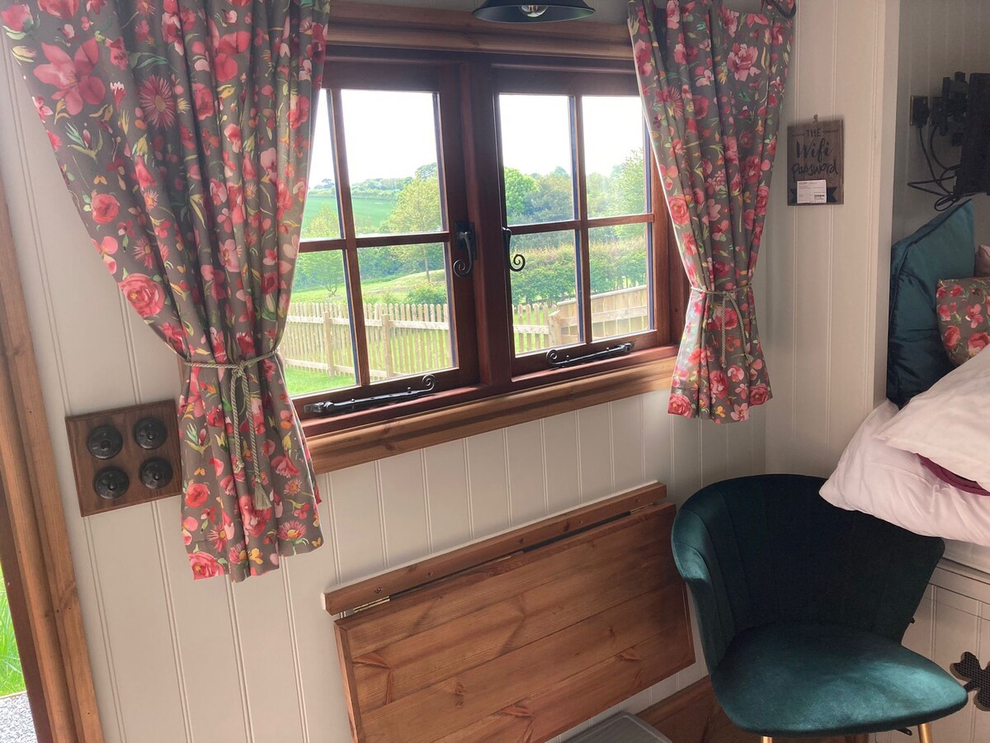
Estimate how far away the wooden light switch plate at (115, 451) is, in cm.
139.5
